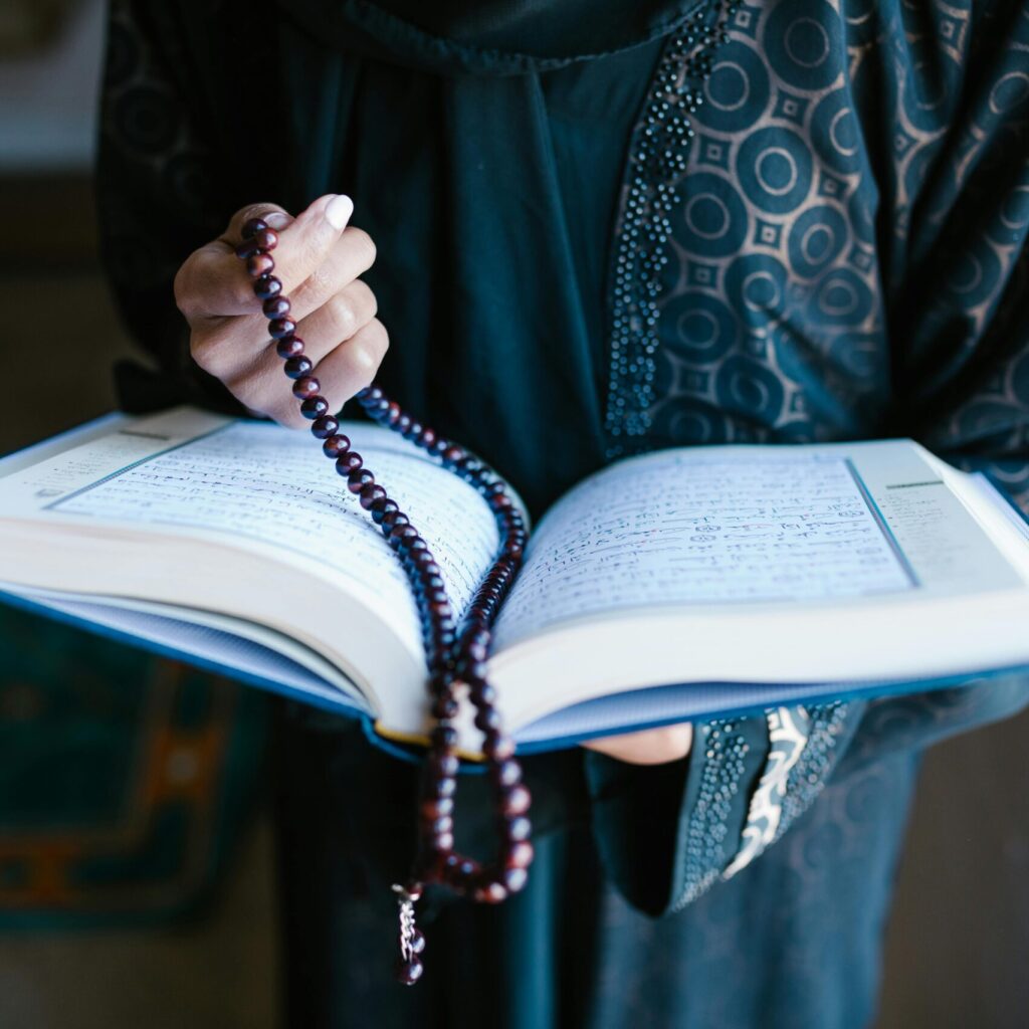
Operator: From this vantage point, how far off is the silver charm, in meters?
Robot: 0.604 meters
Operator: Give the depth of the beaded string relative to the camera. (Unit: meters)
Robot: 0.562 meters
Operator: How far should the jaws open to grab the silver charm, in meters?
Robot: 0.010 meters
Operator: distance the silver charm @ (x=409, y=938) and the beaded string @ (x=436, y=625)
(Unit: meters)
Robot: 0.136 meters
